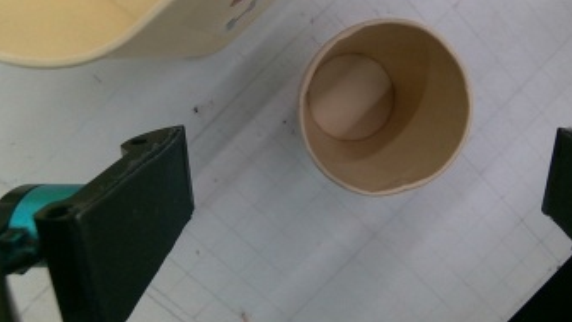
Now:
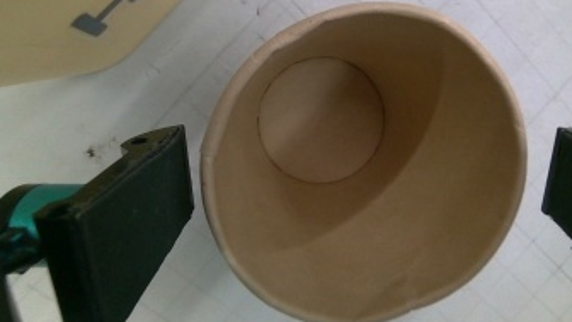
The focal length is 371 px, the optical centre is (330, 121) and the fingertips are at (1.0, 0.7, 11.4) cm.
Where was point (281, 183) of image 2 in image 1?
[323, 136]
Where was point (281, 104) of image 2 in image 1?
[324, 84]
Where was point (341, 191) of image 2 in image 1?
[362, 145]
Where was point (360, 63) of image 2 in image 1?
[378, 59]
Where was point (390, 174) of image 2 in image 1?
[396, 133]
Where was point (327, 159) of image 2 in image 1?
[353, 124]
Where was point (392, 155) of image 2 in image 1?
[396, 124]
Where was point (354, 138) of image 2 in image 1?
[373, 111]
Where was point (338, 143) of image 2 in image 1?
[362, 114]
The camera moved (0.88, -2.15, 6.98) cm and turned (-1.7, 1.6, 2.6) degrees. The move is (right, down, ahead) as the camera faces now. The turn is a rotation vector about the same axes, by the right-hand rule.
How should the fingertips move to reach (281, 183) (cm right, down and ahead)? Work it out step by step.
Match in image 1: (323, 136)
Lens distortion: small
Without the rotation = (323, 136) rotated by (1.7, -1.6, -2.6) degrees = (313, 126)
Disparity in y = 126 - 183 = -57 px
Pixels from centre = 126 - 121 = 5 px
Depth = (focal length * move down - pixels from centre * move ahead) / disparity = (371 * (-2.15) - 5 * 6.98) / (-57) = (-797.65 - 34.9) / (-57) = -832.55 / (-57) = 14.6 cm
Right of the camera = (x - centre x) * depth / focal length = (281 - 330) * 14.6 / 371 = -1.9 cm
Down from the camera = (y - centre y) * depth / focal length = (183 - 121) * 14.6 / 371 = 2.4 cm
From the fingertips = (right, down, depth) - fingertips = (-1.9, 2.4, 14.6) - (1.0, 0.7, 11.4) = (-2.9, 1.7, 3.2) cm
If I closed now, would that point be between the fingertips? no
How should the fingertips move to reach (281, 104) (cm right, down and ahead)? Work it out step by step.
Match in image 1: (324, 84)
Lens distortion: small
Without the rotation = (324, 84) rotated by (1.7, -1.6, -2.6) degrees = (312, 73)
Disparity in x = 312 - 281 = 31 px
Pixels from centre = 312 - 330 = -18 px
Depth = (focal length * move right - pixels from centre * move ahead) / disparity = (371 * 0.88 - (-18) * 6.98) / 31 = (326.48 - (-125.64)) / 31 = 452.12 / 31 = 14.6 cm
Right of the camera = (x - centre x) * depth / focal length = (281 - 330) * 14.6 / 371 = -1.9 cm
Down from the camera = (y - centre y) * depth / focal length = (104 - 121) * 14.6 / 371 = -0.7 cm
From the fingertips = (right, down, depth) - fingertips = (-1.9, -0.7, 14.6) - (1.0, 0.7, 11.4) = (-2.9, -1.4, 3.2) cm
If I closed now, would that point be between the fingertips? no
